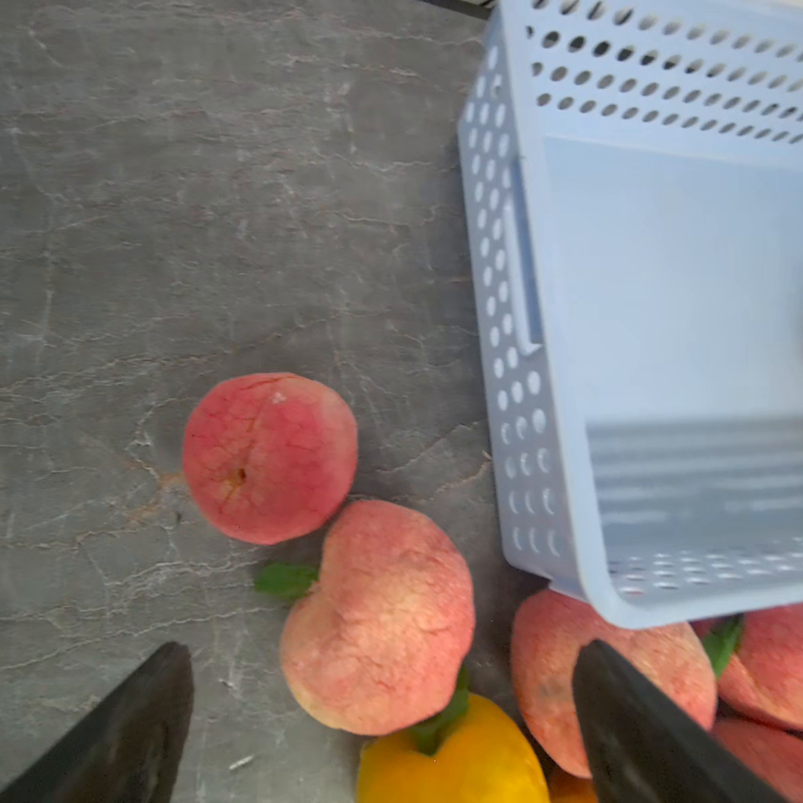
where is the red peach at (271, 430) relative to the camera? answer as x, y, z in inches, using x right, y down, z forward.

-1.5, 0.3, 6.0

